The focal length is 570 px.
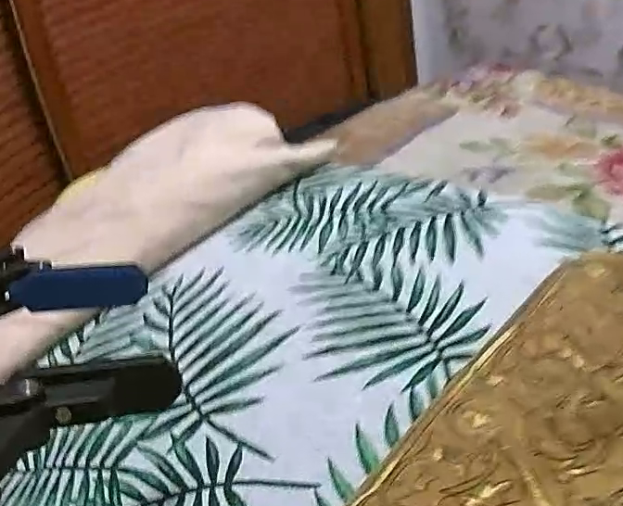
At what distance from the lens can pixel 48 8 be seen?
0.703 m

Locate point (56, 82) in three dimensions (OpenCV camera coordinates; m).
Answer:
(-0.367, -0.261, 0.744)

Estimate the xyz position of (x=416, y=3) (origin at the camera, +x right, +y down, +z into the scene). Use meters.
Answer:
(0.331, -0.958, 2.007)

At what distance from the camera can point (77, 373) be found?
170mm

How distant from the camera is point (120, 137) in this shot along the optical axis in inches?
33.57

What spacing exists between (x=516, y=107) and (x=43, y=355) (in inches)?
43.19

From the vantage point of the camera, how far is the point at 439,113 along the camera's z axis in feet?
3.768

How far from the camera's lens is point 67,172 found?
2.606ft

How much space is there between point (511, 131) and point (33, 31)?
2.788 feet

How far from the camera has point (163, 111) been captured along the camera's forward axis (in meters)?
0.904

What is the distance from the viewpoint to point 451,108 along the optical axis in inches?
46.08

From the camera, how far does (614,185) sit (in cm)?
85.5

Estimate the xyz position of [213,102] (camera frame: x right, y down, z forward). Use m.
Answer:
(-0.175, -0.267, 0.976)

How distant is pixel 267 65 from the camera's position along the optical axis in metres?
1.048

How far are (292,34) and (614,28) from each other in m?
1.109
